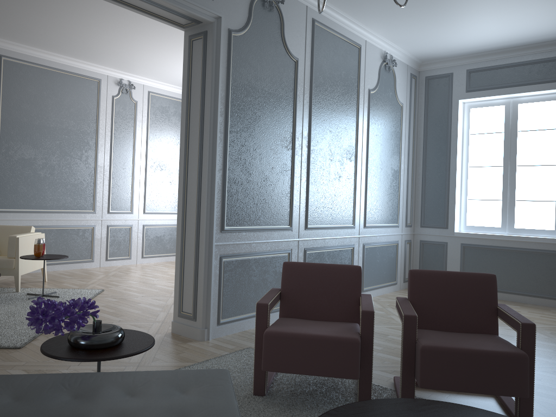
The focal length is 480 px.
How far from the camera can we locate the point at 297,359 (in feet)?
7.21

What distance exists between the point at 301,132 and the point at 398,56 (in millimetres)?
2076

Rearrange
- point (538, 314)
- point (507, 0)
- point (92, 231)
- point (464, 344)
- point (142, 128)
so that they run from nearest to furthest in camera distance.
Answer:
point (464, 344) < point (507, 0) < point (538, 314) < point (92, 231) < point (142, 128)

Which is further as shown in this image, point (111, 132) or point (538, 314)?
point (111, 132)

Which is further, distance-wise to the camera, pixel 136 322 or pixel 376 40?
pixel 376 40

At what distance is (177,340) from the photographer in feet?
10.8

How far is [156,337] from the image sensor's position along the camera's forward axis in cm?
334

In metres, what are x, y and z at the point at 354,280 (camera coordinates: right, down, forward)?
(0.42, 0.44, 2.66)

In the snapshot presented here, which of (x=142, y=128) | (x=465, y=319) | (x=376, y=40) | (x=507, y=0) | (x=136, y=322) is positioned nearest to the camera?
(x=465, y=319)

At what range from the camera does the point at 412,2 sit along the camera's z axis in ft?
13.7

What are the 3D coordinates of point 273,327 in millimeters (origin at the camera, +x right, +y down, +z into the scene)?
(-20, 609, 2306)

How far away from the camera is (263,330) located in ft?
7.72

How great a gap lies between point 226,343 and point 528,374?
1883 millimetres

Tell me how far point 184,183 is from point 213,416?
2293 millimetres

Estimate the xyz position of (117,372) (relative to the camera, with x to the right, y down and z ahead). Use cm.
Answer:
(-54, 58, 161)

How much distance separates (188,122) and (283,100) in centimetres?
86

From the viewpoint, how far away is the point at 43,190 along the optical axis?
19.8 feet

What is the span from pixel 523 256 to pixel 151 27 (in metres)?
4.61

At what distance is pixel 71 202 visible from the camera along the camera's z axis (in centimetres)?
631

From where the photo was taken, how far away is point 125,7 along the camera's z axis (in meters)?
3.11

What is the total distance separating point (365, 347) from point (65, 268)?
5.11 meters

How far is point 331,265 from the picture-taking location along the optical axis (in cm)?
271

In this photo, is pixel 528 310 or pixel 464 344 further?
pixel 528 310
